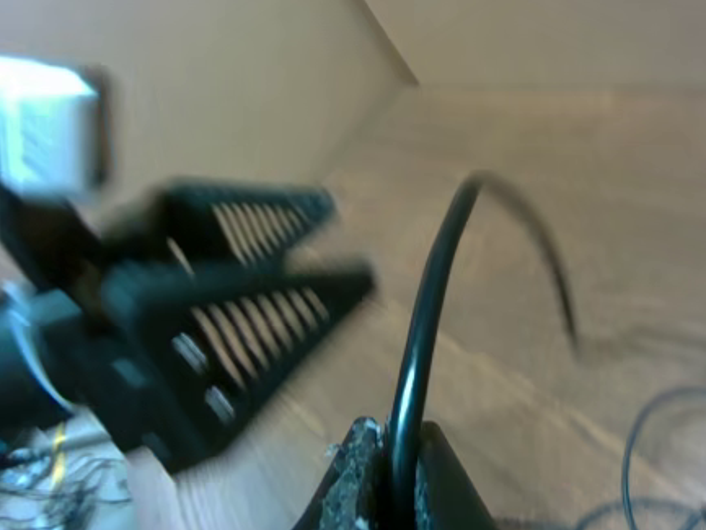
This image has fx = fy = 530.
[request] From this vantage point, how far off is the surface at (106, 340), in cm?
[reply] about 17.2 cm
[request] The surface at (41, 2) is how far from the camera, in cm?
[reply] about 75.9 cm
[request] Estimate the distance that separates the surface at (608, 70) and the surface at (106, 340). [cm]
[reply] about 64.1 cm
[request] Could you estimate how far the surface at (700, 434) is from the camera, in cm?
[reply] about 34.5 cm
